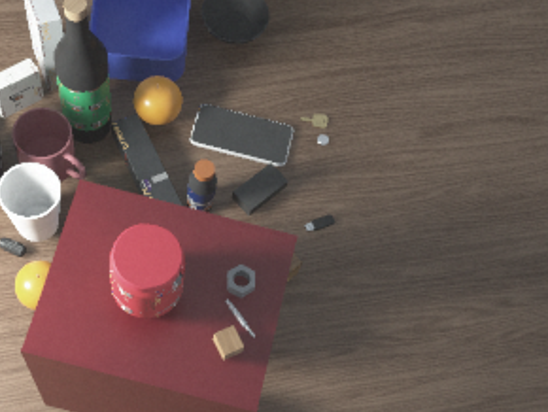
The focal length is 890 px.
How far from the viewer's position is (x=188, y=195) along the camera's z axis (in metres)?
1.369

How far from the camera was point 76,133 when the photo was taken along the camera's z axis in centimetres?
140.0

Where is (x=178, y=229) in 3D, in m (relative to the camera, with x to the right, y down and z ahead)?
(-0.117, 0.029, 1.081)

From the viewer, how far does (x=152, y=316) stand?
1.018 meters

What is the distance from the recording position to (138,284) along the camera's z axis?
943 mm

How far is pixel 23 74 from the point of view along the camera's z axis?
1.368 meters

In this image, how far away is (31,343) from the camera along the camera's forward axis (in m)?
0.995

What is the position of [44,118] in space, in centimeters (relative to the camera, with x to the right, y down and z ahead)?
(-35.3, -13.5, 136.4)

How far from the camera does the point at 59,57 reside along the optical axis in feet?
4.104

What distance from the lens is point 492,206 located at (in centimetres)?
147.5

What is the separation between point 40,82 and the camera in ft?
4.609
